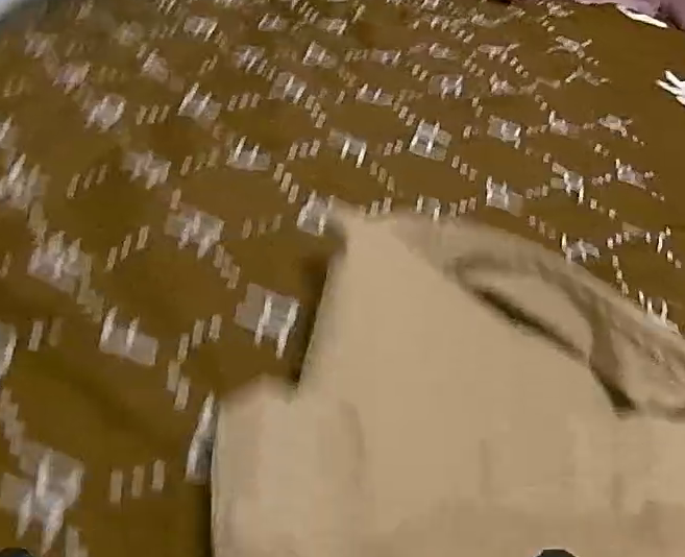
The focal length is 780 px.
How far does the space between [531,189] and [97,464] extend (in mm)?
370

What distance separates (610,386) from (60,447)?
24.2 cm

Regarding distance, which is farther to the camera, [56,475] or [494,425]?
[494,425]

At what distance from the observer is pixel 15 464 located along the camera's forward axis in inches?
10.30

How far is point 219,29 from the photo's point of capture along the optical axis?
651mm

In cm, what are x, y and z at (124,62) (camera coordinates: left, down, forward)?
(16.5, -17.0, 56.8)

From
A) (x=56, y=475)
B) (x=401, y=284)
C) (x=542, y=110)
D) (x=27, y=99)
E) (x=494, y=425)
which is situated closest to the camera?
(x=56, y=475)

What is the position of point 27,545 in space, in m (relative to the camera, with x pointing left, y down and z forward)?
(0.106, 0.089, 0.236)

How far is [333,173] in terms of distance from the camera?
1.592 ft

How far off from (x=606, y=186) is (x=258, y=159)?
0.892 ft

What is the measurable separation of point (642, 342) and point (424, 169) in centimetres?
21.6

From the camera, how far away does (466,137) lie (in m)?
0.577

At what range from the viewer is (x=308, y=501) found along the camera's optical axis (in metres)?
0.247

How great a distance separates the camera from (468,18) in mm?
825

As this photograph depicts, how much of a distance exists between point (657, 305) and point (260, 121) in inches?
11.26

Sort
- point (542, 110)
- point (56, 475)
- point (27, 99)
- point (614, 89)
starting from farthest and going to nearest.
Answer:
point (614, 89) > point (542, 110) > point (27, 99) > point (56, 475)

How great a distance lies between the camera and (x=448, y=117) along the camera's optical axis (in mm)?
595

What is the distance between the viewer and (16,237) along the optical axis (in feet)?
1.223

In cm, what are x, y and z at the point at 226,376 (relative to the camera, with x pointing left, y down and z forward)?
(4.9, 4.1, 32.3)

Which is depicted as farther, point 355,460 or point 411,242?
point 411,242

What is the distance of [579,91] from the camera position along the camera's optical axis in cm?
72.7

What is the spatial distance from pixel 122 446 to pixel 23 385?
0.171 ft

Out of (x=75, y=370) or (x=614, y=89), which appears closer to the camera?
(x=75, y=370)
